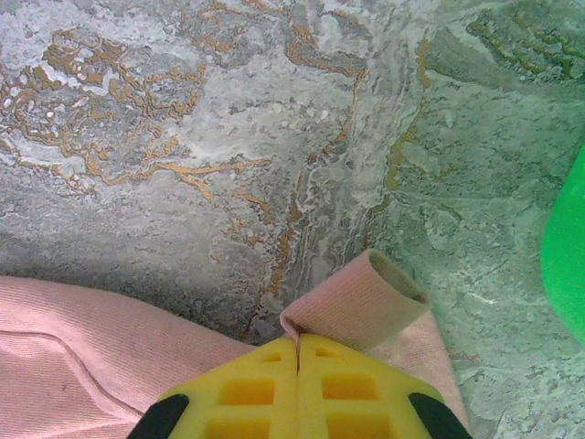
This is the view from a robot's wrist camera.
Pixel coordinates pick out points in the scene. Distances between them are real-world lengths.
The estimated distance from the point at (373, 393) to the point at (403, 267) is 5 cm.
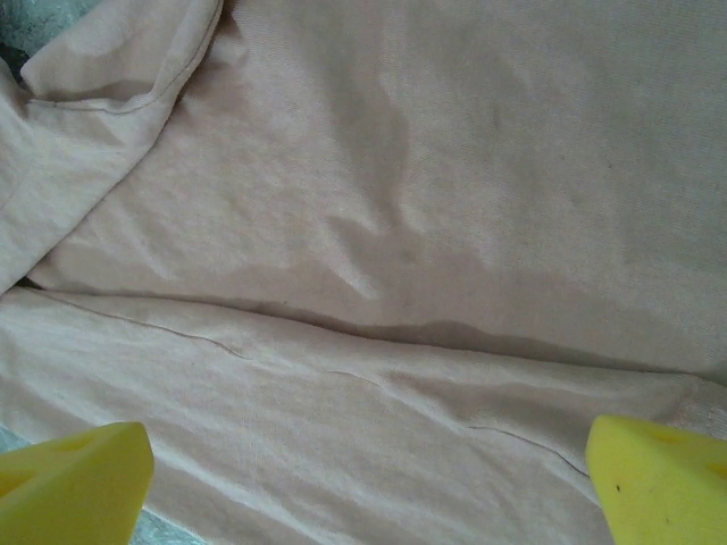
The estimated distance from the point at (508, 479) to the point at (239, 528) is 15 cm.
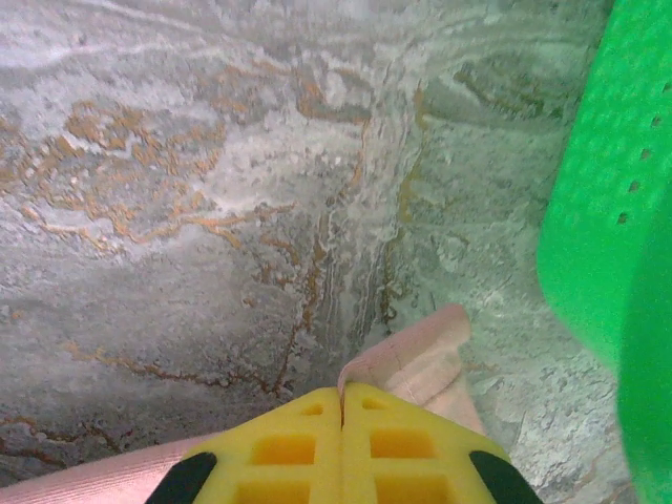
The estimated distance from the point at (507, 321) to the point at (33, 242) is 17 cm.
